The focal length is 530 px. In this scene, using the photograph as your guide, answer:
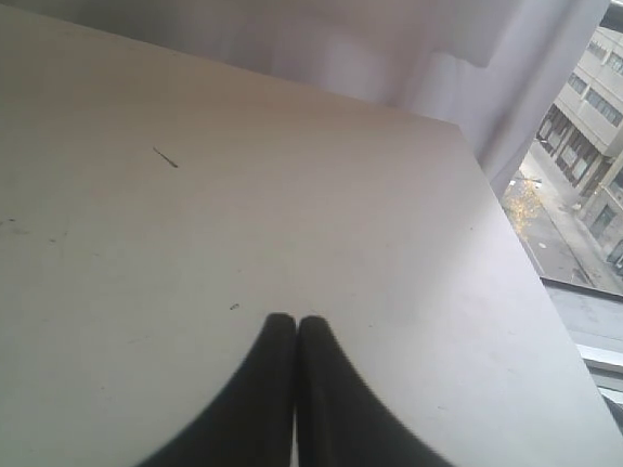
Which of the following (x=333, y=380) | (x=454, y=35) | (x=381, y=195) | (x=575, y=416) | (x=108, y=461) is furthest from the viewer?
(x=454, y=35)

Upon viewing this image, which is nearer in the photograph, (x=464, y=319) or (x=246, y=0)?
(x=464, y=319)

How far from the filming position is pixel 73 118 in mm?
491

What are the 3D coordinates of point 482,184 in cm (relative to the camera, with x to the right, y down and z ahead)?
(18.8, -5.4, 59.4)

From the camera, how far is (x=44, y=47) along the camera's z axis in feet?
1.987

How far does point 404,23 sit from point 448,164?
0.241m

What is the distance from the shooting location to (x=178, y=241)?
1.267 ft

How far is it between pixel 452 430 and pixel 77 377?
0.206 m

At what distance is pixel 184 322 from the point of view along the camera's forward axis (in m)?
0.326

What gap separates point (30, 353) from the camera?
0.928 feet

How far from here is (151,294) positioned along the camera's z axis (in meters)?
0.338

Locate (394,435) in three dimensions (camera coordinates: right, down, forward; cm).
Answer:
(1.1, 2.8, 7.5)

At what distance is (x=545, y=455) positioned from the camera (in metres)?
0.315

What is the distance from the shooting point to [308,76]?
77.0cm

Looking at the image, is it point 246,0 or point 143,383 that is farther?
point 246,0

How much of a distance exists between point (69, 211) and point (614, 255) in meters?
2.159

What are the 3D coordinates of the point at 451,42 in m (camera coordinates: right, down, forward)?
(0.198, -0.270, 0.753)

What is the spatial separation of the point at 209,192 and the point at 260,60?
0.373m

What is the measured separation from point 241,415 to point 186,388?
0.746 feet

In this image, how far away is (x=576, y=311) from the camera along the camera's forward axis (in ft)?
5.725

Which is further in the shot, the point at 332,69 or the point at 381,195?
the point at 332,69

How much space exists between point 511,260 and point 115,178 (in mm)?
346

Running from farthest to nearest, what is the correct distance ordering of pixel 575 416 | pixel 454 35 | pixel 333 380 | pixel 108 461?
pixel 454 35, pixel 575 416, pixel 108 461, pixel 333 380
